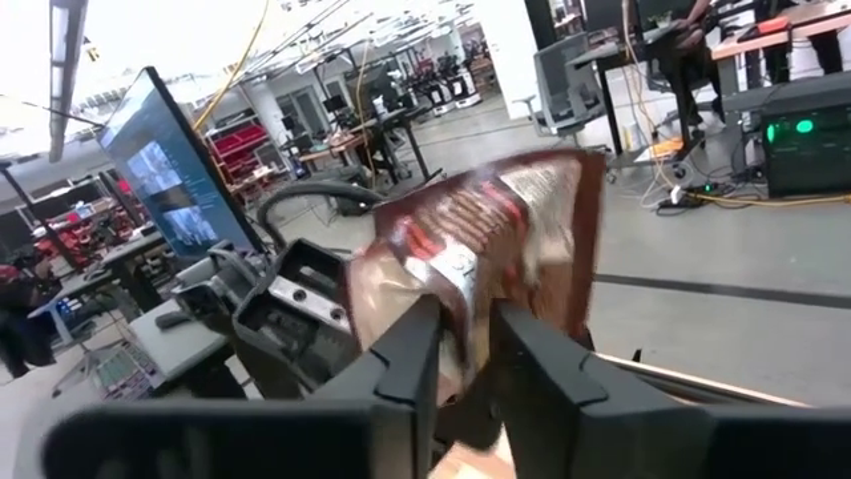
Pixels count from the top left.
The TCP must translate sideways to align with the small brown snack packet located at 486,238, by 3 mm to the right.
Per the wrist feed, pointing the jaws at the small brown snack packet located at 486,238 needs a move up.
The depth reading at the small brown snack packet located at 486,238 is 97 mm.
